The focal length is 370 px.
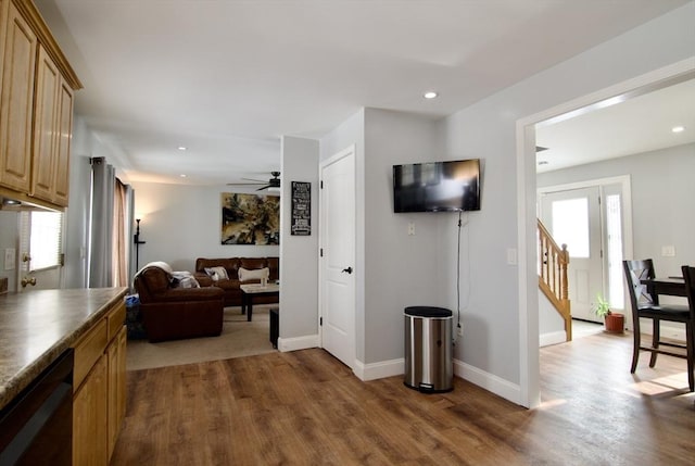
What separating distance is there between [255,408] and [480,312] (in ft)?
6.28

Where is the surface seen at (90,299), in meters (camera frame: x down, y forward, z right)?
(0.35, 1.95, -1.37)

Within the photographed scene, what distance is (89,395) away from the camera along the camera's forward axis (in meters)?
1.47

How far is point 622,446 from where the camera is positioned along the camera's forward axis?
210cm

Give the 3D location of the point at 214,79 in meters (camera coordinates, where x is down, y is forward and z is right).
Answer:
(-1.14, 2.71, -0.99)

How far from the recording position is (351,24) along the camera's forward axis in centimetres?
202

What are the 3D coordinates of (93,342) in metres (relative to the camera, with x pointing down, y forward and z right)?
(0.46, 1.54, -1.07)

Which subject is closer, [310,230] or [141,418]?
[141,418]

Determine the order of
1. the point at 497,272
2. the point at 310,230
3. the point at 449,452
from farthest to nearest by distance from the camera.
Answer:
1. the point at 310,230
2. the point at 497,272
3. the point at 449,452

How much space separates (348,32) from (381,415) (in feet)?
8.04

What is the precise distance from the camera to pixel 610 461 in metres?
1.96

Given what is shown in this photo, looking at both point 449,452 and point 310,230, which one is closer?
point 449,452

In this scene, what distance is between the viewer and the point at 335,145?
389 centimetres

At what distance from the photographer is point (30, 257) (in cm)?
254

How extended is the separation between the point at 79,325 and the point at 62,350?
0.77ft

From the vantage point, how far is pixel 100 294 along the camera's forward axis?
2111mm

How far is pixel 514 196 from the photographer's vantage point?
2.74m

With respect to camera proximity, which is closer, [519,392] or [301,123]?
[519,392]

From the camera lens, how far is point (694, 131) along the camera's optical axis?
12.8 ft

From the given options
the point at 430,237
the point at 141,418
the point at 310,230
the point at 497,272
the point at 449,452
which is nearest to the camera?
the point at 449,452

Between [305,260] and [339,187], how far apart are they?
0.95 m

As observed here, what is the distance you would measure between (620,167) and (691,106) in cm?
199

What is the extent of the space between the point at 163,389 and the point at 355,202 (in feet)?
7.34
